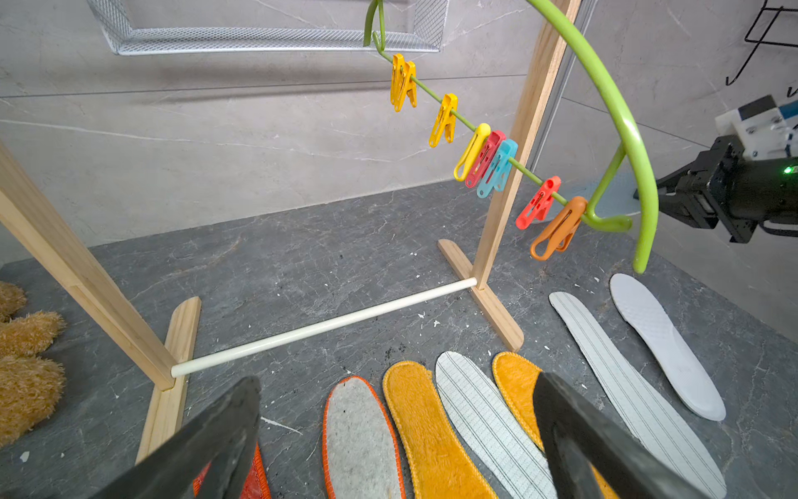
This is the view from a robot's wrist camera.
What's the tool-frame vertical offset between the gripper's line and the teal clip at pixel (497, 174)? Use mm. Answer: up: 18
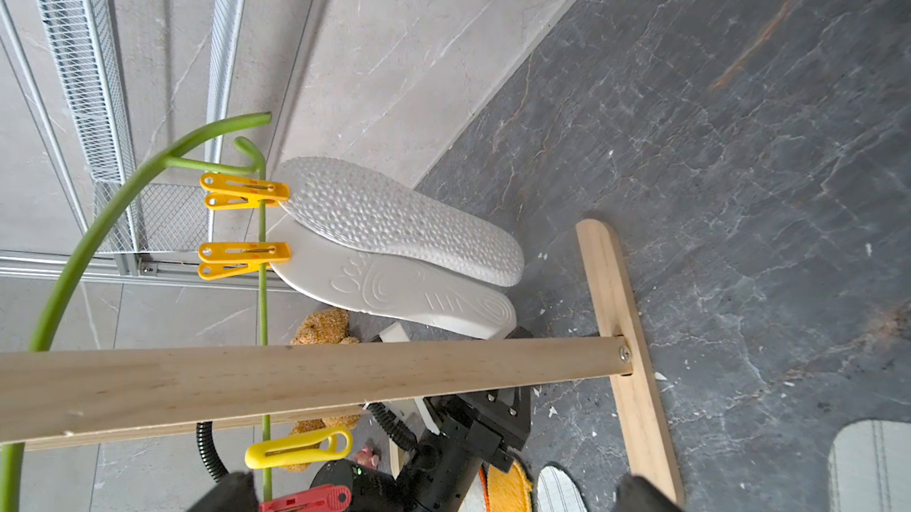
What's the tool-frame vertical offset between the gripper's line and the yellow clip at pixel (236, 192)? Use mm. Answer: up: 13
